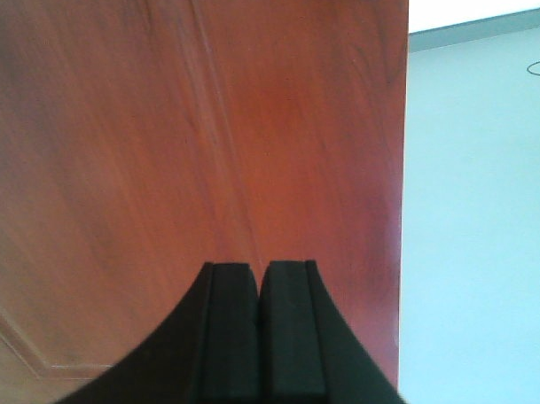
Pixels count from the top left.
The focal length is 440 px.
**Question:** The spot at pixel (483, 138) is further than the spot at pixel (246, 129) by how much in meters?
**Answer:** roughly 1.179 m

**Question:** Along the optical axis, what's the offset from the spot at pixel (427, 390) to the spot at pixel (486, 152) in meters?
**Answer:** roughly 0.609 m

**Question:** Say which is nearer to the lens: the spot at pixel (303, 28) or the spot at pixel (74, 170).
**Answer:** the spot at pixel (303, 28)

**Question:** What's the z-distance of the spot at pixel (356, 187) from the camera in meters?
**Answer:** roughly 0.551 m

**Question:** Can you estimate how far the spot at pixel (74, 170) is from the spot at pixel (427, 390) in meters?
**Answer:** roughly 0.878 m

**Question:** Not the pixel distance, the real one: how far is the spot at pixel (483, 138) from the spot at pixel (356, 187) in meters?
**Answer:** roughly 1.352 m

